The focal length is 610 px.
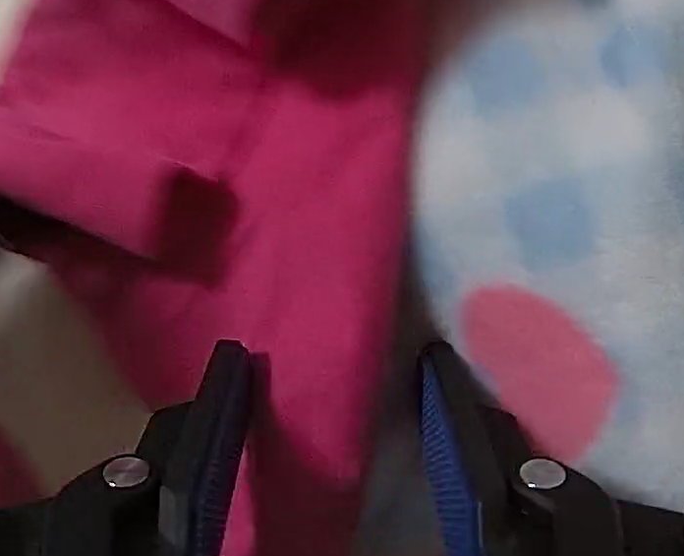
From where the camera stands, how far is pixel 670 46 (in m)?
0.094

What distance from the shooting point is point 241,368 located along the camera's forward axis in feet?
0.367

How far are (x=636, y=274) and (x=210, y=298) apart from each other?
0.089 metres

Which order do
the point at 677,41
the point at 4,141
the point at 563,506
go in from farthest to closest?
the point at 4,141, the point at 677,41, the point at 563,506

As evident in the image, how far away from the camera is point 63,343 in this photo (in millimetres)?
166

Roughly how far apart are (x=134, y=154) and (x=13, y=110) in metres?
0.043

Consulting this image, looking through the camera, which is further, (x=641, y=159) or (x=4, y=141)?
(x=4, y=141)

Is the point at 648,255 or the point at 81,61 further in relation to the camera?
the point at 81,61

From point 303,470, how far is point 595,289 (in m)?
0.063

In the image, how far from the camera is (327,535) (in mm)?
112

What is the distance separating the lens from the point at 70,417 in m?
0.160

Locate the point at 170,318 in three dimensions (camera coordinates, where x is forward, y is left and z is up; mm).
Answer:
(137, 40, -10)

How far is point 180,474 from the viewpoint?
81 mm

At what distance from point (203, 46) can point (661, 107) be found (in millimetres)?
103

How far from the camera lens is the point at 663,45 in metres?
0.095

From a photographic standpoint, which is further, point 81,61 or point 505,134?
point 81,61

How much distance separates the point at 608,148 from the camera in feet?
0.318

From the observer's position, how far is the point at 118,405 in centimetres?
15.5

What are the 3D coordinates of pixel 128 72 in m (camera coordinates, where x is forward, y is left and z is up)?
(0.138, 0.054, 0.051)

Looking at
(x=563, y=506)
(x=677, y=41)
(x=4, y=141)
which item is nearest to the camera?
(x=563, y=506)

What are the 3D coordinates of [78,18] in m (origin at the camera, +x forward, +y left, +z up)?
(0.133, 0.068, 0.065)

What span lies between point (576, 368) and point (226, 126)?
0.309ft

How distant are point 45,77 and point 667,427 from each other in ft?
0.534
